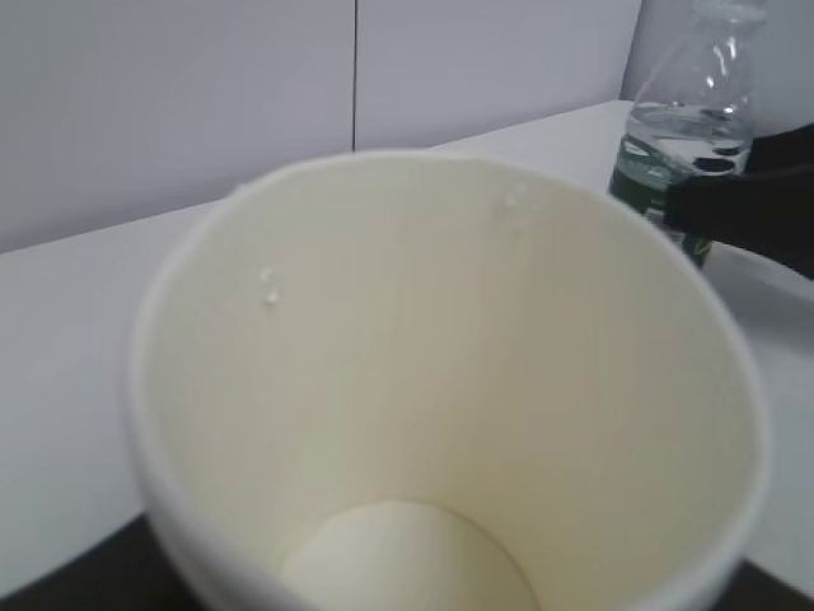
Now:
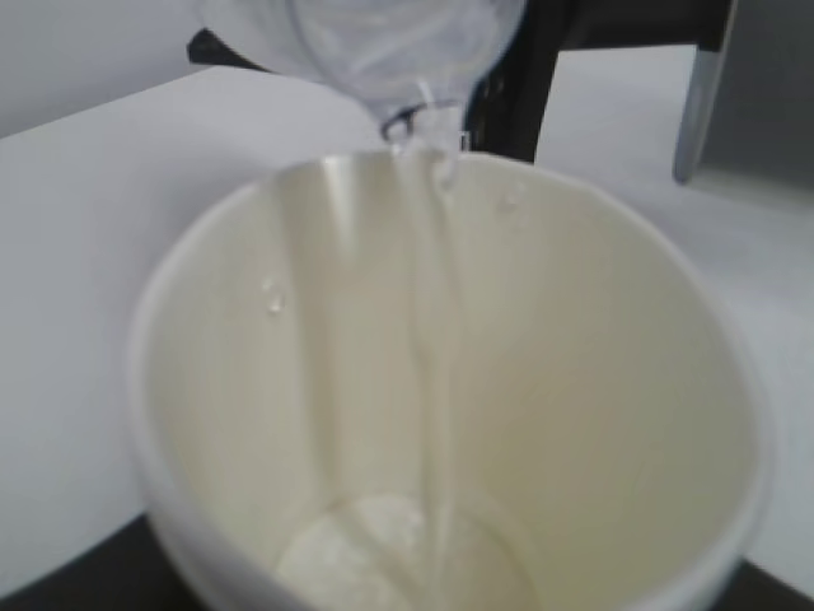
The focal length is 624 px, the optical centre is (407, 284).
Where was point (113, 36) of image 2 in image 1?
[235, 133]
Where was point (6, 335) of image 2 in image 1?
[120, 391]
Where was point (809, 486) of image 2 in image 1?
out of view
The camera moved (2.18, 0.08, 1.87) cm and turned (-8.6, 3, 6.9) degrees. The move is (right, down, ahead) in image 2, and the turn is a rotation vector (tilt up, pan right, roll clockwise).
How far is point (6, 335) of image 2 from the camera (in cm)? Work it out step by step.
Match in image 1: (120, 391)
Lens distortion: small
Corrected for the turn = (120, 391) rotated by (8.6, -3, -6.9) degrees = (95, 334)
Parallax in x = 95 - 6 = 89 px
Pixels from centre = 95 - 407 = -312 px
Depth = (focal length * move right - pixels from centre * move ahead) / parallax = (624 * 2.18 - (-312) * 1.87) / 89 = (1360.32 - (-583.44)) / 89 = 1943.76 / 89 = 21.8 cm
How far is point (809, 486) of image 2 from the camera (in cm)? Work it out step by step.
Match in image 1: out of view, so can't triangulate
Depth ≈ 18.3 cm
